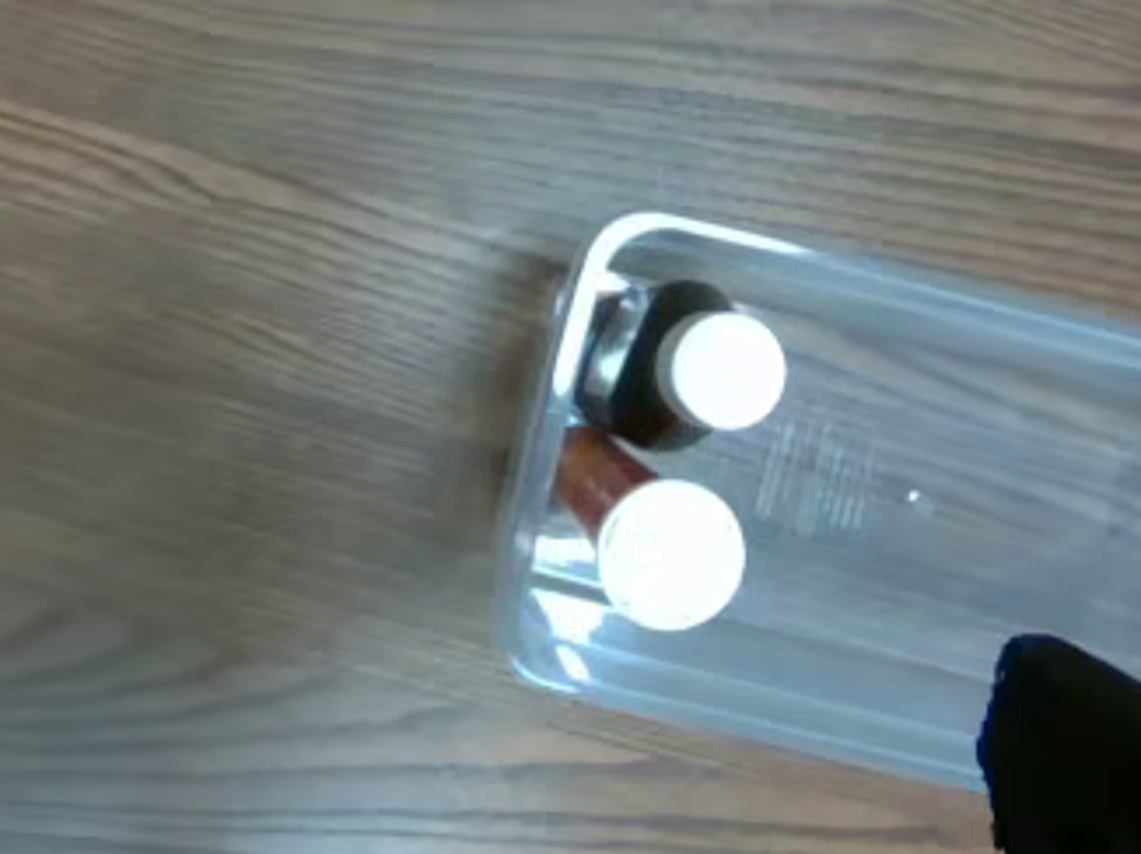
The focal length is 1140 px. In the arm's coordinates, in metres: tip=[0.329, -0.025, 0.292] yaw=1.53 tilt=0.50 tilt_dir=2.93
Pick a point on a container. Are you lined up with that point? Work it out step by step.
Container: pixel (1030, 467)
Where the gripper would land: (355, 407)
Gap right in the image ≈ 0.246 m
Gap up in the image ≈ -0.022 m
Image right, in the arm's axes = (cos(yaw), sin(yaw)) = (cos(1.53), sin(1.53)) = (0.041, 0.999)
Image up, in the arm's axes = (-sin(yaw), cos(yaw)) = (-0.999, 0.041)
Move = gap right · image right + gap up · image up = 0.246 · (0.041, 0.999) + (-0.022) · (-0.999, 0.041) = (0.032, 0.245) m
Goal = tip + move = (0.329, -0.025) + (0.032, 0.245) = (0.361, 0.220) m
Distance to move = √(0.032² + 0.245²) = 0.247 m
Lined up (within 0.02 m)? 0.247 ≥ 0.02, so no
